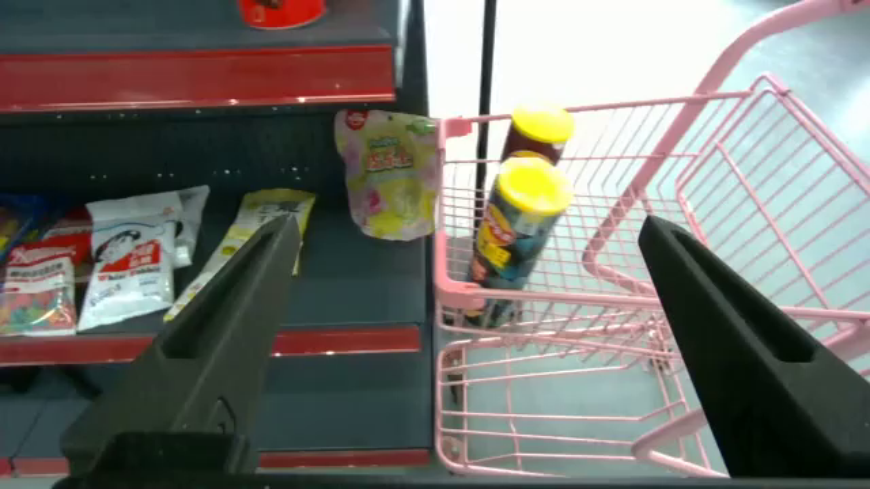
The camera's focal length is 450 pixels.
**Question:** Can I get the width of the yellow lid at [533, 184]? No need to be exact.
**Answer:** The yellow lid at [533, 184] has a width of 6cm.

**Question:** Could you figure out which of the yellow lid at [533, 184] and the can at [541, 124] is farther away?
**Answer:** When the yellow lid at [533, 184] and the can at [541, 124] are compared by camera distance, the farther is the can.

